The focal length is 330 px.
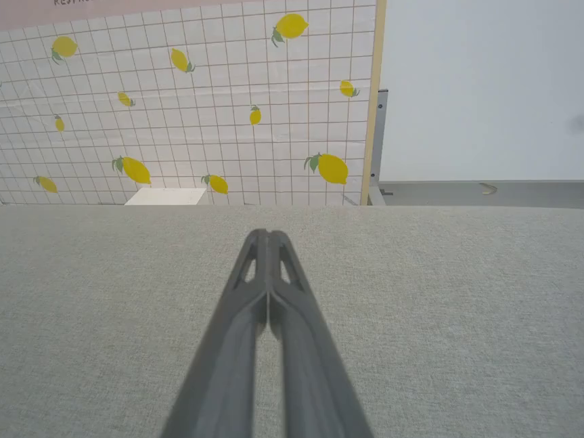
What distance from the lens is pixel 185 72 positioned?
825mm

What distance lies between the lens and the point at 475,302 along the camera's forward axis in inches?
11.39

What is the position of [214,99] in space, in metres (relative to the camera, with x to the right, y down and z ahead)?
(-0.202, -0.317, 0.858)

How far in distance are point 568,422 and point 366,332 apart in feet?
0.403

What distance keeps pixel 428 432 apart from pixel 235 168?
840 mm

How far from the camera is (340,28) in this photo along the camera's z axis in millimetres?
758

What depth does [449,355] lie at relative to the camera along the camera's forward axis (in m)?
0.245

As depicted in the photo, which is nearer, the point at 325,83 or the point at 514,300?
the point at 514,300

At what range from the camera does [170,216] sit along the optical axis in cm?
43.5

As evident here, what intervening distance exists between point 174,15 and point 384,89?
1.989 ft

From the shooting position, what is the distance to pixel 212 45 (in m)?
0.790

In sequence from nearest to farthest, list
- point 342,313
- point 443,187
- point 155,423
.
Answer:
point 155,423 → point 342,313 → point 443,187

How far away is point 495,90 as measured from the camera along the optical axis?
0.983 metres

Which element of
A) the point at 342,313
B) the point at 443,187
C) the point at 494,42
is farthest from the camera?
the point at 443,187

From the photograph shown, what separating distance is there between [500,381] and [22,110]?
4.065 ft

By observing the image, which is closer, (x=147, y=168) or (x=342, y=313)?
(x=342, y=313)

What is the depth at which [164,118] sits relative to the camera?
0.895 m

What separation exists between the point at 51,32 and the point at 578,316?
3.736 feet

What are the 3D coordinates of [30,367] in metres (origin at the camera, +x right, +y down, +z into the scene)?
(-0.199, 0.114, 0.234)

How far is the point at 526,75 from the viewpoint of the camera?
3.138 ft

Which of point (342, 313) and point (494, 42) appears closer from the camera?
point (342, 313)

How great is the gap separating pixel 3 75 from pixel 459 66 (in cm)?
129.7

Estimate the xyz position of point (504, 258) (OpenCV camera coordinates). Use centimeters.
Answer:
(20.1, 3.8, 34.0)
